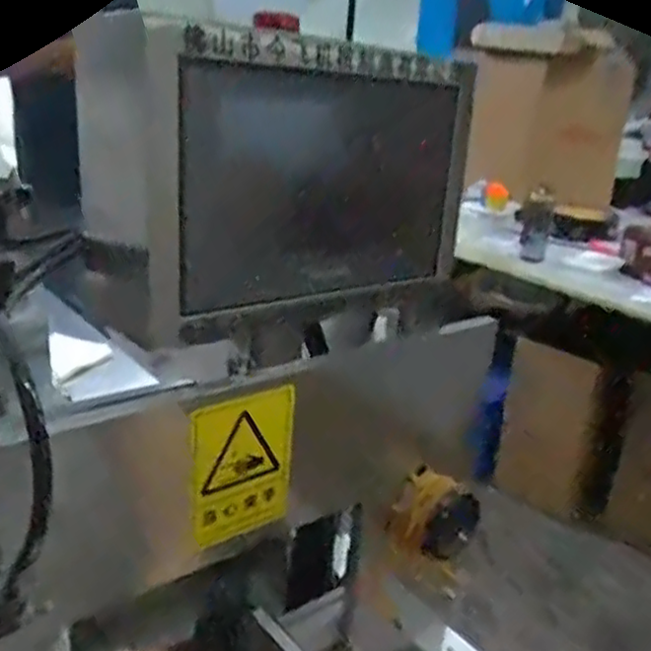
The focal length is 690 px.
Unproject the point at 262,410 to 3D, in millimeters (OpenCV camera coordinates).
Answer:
(-32, 43, 347)

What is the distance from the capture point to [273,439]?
36.0 centimetres

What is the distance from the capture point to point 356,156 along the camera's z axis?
0.436 metres

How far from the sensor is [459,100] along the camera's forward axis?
17.31 inches

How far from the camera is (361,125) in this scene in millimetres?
422

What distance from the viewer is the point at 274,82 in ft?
1.185

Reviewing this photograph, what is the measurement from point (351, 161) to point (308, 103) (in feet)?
0.204

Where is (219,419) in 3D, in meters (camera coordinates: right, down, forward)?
(-0.052, 0.046, 0.339)

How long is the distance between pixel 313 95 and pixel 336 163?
55 mm

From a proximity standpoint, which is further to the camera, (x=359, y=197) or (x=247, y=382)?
(x=359, y=197)

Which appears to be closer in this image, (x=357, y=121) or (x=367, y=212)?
(x=357, y=121)

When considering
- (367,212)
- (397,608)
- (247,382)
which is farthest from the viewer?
(397,608)

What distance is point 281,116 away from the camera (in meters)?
0.379

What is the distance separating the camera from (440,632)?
23.44 inches

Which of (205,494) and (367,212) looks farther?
(367,212)

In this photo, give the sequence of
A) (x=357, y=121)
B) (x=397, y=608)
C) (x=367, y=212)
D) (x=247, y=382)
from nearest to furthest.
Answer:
1. (x=247, y=382)
2. (x=357, y=121)
3. (x=367, y=212)
4. (x=397, y=608)

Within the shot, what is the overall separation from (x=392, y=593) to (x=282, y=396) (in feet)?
1.074

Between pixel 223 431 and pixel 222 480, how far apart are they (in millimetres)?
28

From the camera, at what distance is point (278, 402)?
353 millimetres

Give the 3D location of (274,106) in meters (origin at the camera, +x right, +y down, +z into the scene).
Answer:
(-0.027, -0.119, 0.372)

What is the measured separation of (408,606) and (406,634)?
0.024 m

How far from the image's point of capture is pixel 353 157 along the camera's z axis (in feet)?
1.432

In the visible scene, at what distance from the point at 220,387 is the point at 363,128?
0.189 m
